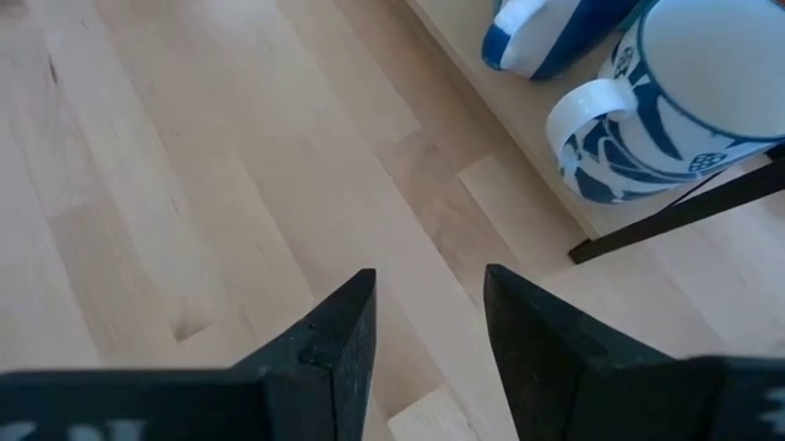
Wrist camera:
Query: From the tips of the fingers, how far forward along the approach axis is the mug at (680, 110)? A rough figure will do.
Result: about 8 cm
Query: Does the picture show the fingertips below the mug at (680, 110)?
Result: yes
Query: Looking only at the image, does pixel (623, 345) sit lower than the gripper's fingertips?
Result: yes
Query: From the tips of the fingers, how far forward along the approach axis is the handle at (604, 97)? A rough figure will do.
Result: about 9 cm
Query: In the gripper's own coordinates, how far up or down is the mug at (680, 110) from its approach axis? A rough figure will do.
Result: 4 cm up
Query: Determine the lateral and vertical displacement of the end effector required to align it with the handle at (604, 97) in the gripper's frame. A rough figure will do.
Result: 8 cm to the right / 5 cm up
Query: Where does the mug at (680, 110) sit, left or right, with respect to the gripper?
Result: right
